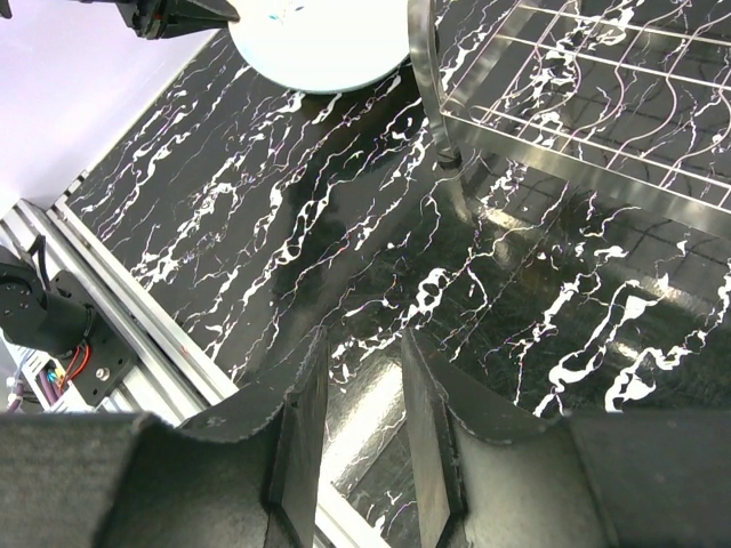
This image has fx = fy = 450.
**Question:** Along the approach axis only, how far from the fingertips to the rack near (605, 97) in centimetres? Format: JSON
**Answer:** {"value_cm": 31.7}

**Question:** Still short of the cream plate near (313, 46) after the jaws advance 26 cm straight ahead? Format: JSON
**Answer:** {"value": true}

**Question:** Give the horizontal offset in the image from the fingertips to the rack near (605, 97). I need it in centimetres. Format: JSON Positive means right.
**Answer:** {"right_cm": 22.5}

